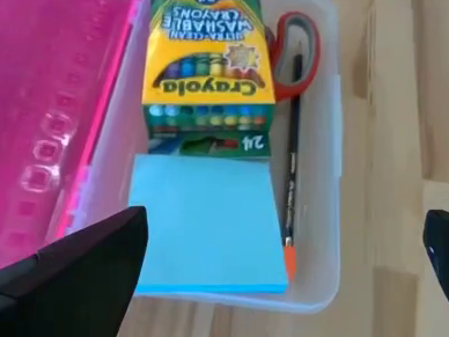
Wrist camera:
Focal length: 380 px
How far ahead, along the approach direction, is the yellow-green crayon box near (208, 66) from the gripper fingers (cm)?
approximately 11.6cm
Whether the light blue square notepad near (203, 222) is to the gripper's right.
no
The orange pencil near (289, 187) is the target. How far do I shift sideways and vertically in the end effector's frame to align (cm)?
right 0.8cm, down 4.0cm
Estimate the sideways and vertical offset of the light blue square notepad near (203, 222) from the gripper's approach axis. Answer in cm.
left 3.9cm, down 3.6cm
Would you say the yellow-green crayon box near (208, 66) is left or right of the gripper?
left
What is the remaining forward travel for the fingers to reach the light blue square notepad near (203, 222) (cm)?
approximately 6.8cm
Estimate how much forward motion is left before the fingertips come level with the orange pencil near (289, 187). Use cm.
approximately 12.2cm
